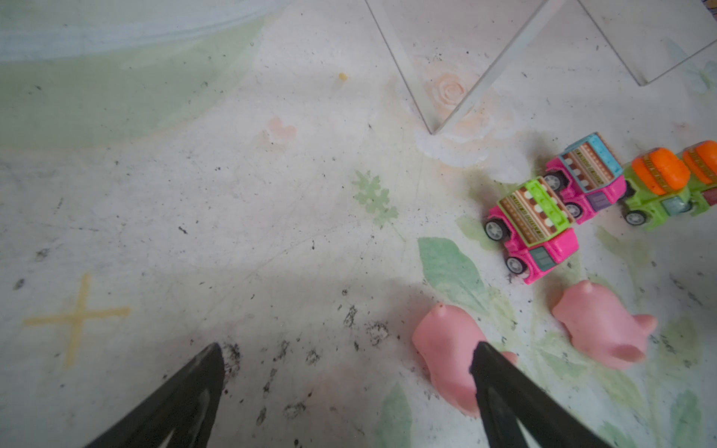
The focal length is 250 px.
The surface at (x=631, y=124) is 0.0cm above the table.
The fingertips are 2.7cm off the table.
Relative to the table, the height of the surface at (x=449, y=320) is 2.4cm.
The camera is 13.0cm above the table.
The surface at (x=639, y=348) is 2.6cm above the table.
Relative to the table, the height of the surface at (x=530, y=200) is 3.2cm.
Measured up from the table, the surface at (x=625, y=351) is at 2.4cm.
